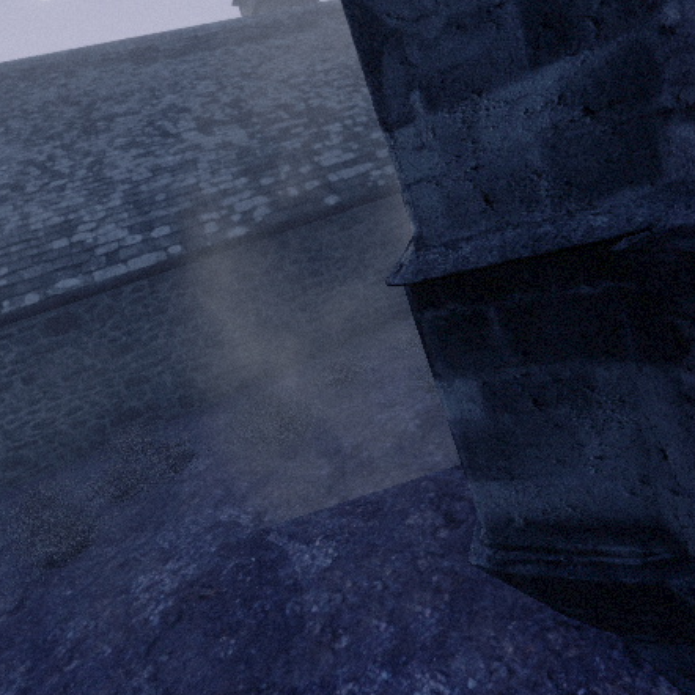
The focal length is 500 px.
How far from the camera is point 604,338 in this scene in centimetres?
266

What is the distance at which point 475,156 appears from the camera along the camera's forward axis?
2.63 metres

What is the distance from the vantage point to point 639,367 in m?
2.61

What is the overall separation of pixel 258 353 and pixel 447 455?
5480mm

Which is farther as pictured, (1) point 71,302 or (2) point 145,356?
(2) point 145,356

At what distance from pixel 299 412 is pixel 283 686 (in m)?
4.27

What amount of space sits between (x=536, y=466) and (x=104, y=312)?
8.31 m

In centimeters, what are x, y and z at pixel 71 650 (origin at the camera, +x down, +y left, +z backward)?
(264, 244, -492)

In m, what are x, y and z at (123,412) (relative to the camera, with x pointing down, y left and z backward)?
(1.14, 4.12, -9.68)

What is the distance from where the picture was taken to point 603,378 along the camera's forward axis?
2759 mm

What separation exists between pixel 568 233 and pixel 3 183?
11.8 m

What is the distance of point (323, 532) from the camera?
5.23 m

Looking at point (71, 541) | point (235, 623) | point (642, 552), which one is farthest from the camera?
point (71, 541)

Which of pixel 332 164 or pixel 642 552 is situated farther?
pixel 332 164

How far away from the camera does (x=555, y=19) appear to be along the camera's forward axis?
2197mm

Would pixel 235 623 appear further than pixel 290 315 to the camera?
No

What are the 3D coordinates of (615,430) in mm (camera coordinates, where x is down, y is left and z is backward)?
(452, -1521, -2861)

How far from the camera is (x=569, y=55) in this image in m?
2.24

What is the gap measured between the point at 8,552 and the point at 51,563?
724mm

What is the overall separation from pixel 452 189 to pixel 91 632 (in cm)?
508

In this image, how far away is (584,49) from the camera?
7.22ft

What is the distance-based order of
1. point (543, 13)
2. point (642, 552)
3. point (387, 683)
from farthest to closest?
point (387, 683) → point (642, 552) → point (543, 13)

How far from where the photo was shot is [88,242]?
9.48 meters
